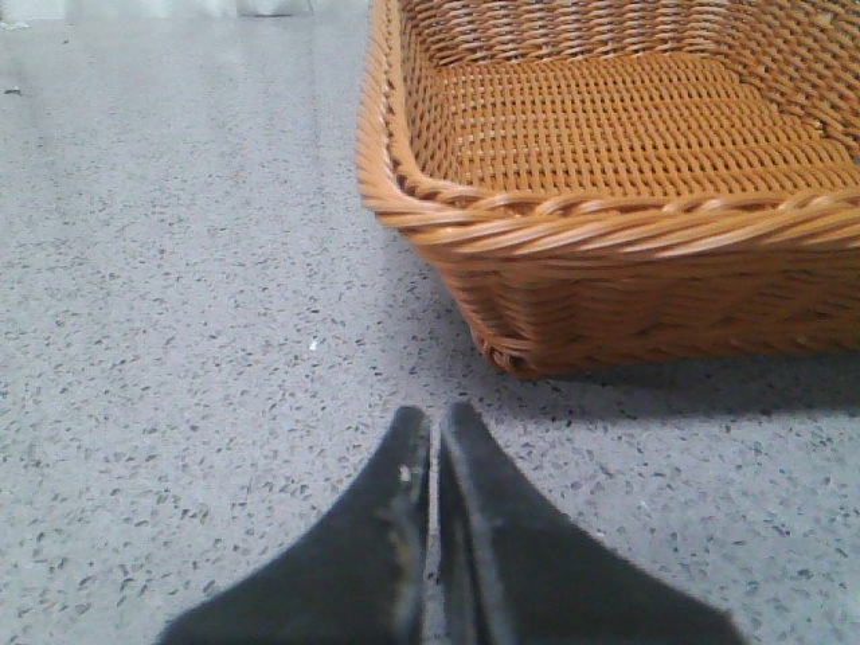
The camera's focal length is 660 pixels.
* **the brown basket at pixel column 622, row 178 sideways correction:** right by 0.086 meters
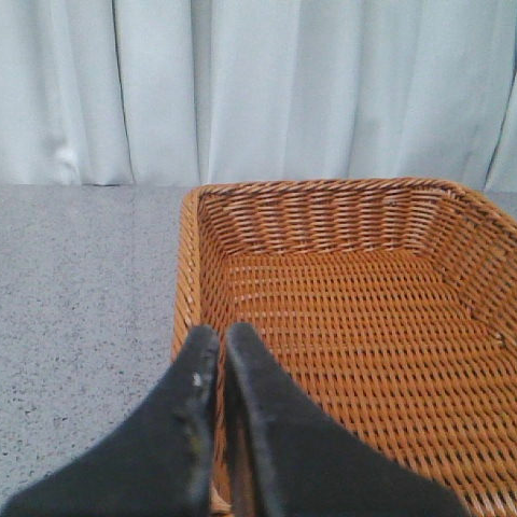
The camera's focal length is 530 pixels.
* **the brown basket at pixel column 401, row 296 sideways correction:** right by 0.142 meters
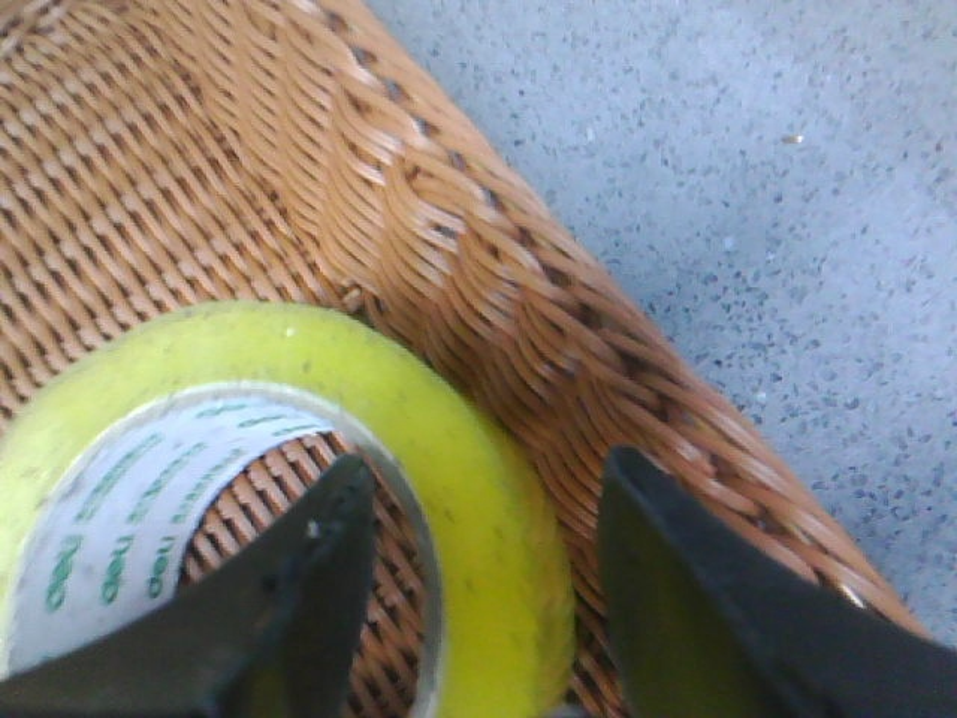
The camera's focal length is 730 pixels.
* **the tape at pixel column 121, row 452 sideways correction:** left by 0.065 meters
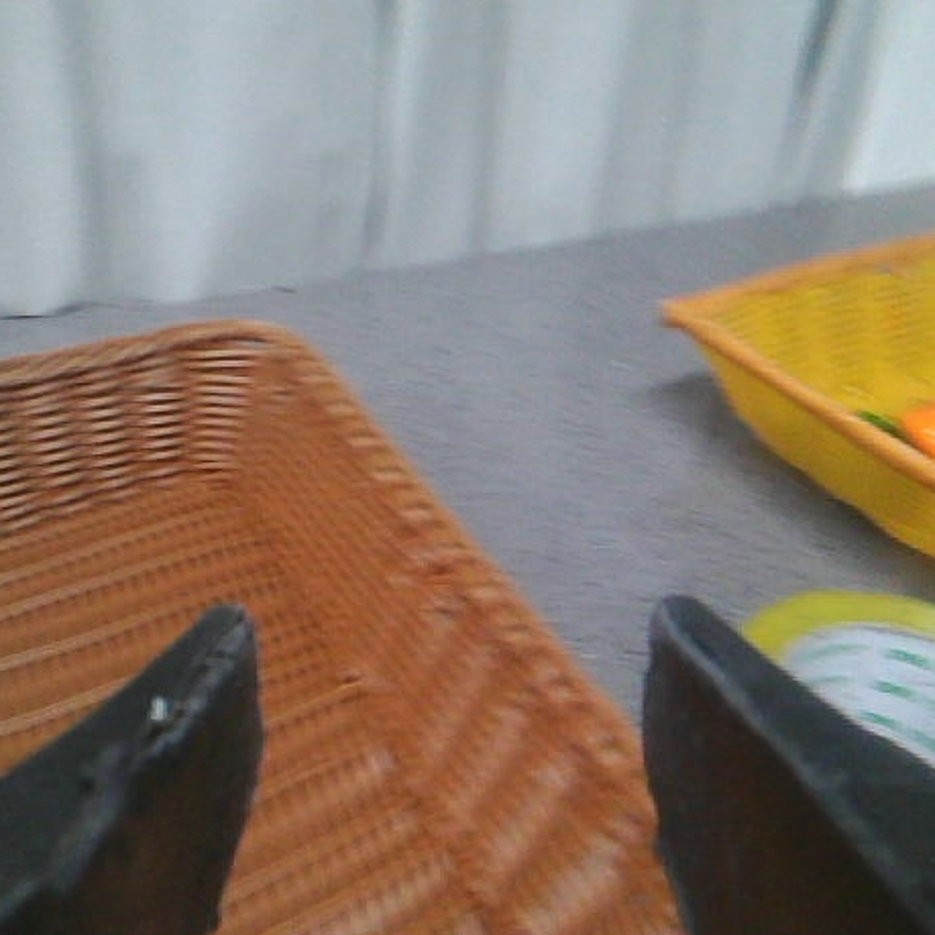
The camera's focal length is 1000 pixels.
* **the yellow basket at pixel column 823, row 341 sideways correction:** right by 0.190 meters
